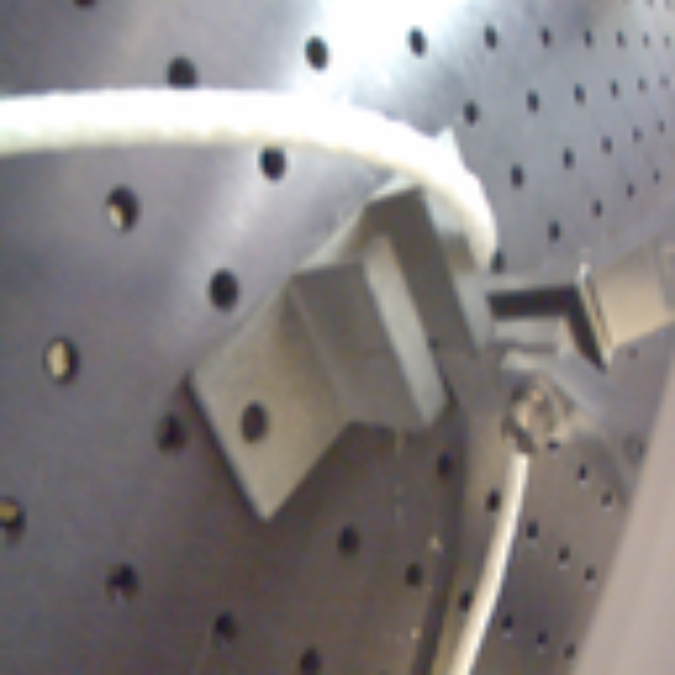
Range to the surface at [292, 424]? 11.8 cm
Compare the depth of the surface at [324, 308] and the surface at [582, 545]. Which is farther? the surface at [582, 545]
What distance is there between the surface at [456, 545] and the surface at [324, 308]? 7.4 cm
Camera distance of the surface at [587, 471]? 20.0 cm
